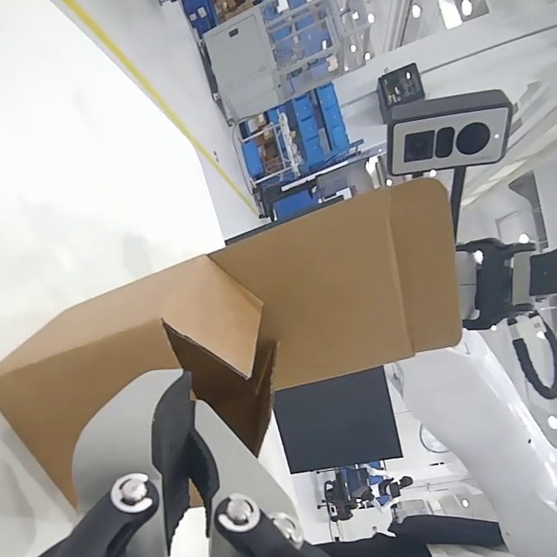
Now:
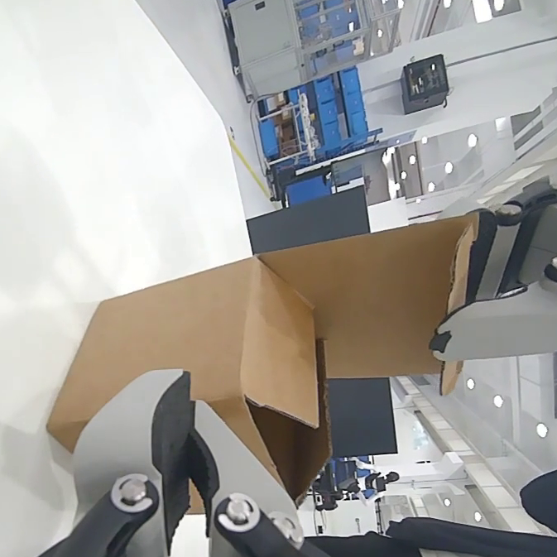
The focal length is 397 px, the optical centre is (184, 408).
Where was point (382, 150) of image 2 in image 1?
[365, 160]
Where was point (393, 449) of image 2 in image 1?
[399, 452]
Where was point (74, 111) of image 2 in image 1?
[32, 144]
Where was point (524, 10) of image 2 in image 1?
[492, 12]
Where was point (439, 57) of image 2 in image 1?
[413, 66]
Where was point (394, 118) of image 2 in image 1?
[373, 129]
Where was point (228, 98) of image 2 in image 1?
[208, 123]
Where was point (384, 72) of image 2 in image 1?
[360, 85]
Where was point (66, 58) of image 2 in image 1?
[21, 96]
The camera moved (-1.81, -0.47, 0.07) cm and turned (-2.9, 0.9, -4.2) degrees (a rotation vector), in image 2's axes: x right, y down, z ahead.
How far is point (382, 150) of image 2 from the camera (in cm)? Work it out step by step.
Same point in image 1: (365, 160)
Lens distortion: too large to triangulate
Depth ≈ 660.1 cm
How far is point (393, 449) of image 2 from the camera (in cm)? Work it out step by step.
Same point in image 1: (399, 452)
Lens distortion: small
Corrected for the turn = (399, 452) rotated by (2.9, -0.9, 4.2) degrees = (387, 447)
Disparity in x = 387 - 393 = -6 px, too small to triangulate
Depth ≈ 113.1 cm
